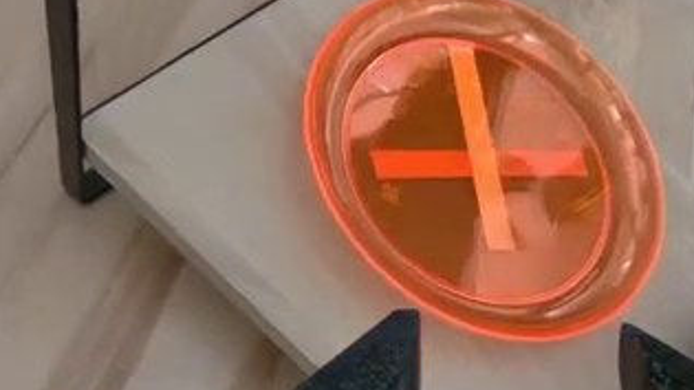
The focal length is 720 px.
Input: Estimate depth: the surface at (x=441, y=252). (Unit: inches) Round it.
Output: 10 inches
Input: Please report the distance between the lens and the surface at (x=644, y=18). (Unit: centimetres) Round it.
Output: 44 centimetres
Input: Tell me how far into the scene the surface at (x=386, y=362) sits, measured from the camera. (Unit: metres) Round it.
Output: 0.09 metres
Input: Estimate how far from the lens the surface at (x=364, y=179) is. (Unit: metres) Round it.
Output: 0.27 metres
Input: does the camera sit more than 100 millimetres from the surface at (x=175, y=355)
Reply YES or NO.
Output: YES
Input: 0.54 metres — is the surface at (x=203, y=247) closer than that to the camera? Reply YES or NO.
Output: YES
